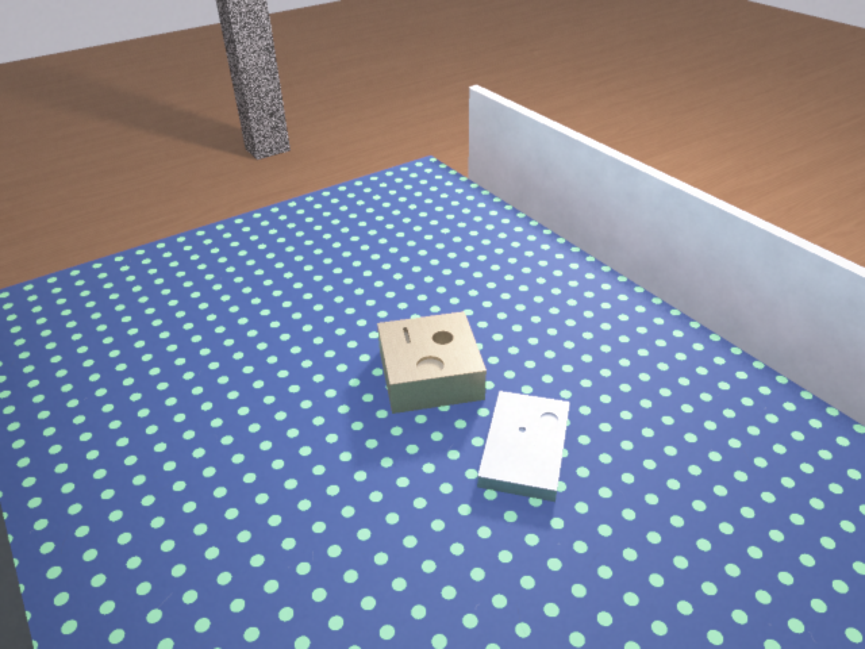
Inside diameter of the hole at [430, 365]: 37 mm
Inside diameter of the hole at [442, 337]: 30 mm
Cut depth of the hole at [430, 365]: 6 mm
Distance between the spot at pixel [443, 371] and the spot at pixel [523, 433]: 131 mm
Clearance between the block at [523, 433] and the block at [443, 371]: 19 mm
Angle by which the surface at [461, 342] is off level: 1°
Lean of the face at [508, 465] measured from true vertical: 90°
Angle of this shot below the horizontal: 38°
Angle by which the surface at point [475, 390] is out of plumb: 0°
